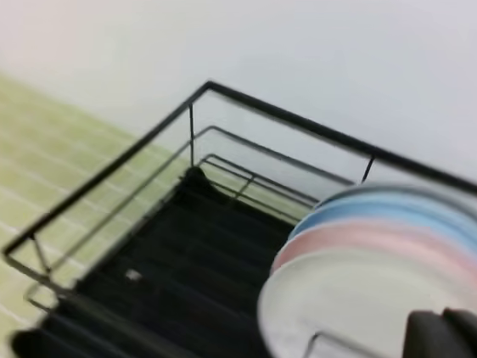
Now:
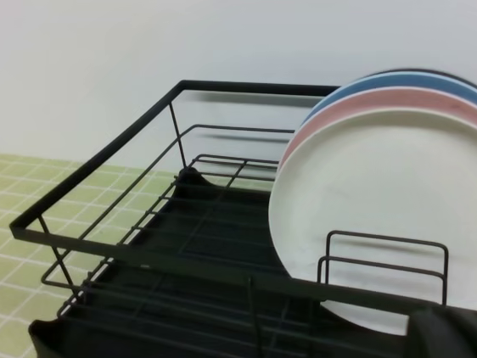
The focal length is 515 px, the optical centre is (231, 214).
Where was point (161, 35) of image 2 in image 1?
[201, 32]
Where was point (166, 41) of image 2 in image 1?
[204, 41]
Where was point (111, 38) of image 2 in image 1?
[147, 16]
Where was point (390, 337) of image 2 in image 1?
out of view
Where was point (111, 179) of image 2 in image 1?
[115, 149]
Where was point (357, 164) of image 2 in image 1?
[358, 284]
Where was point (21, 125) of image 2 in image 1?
[34, 60]
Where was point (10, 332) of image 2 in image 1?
out of view
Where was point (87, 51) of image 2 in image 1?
[119, 18]
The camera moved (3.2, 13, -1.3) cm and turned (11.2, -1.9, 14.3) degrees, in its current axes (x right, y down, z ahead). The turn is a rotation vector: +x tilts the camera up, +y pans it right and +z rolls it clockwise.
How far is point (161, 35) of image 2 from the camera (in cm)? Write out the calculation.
In image 1: (201, 32)
Lens distortion: small
Without the rotation = (201, 32) rotated by (-11.2, 1.9, -14.3) degrees = (189, 149)
Shift in y = 149 - 35 = 114 px
Pixels from centre = 149 - 214 = -65 px
Depth = (focal length × move down - pixels from centre × move ahead) / shift = (515 × 13 - (-65) × (-1.3)) / 114 = (6695 - 84.5) / 114 = 6610.5 / 114 = 58.0 cm
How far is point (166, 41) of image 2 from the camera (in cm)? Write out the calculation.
In image 1: (204, 41)
Lens distortion: small
Without the rotation = (204, 41) rotated by (-11.2, 1.9, -14.3) degrees = (194, 156)
Shift in y = 156 - 41 = 115 px
Pixels from centre = 156 - 214 = -58 px
Depth = (focal length × move down - pixels from centre × move ahead) / shift = (515 × 13 - (-58) × (-1.3)) / 115 = (6695 - 75.4) / 115 = 6619.6 / 115 = 57.6 cm
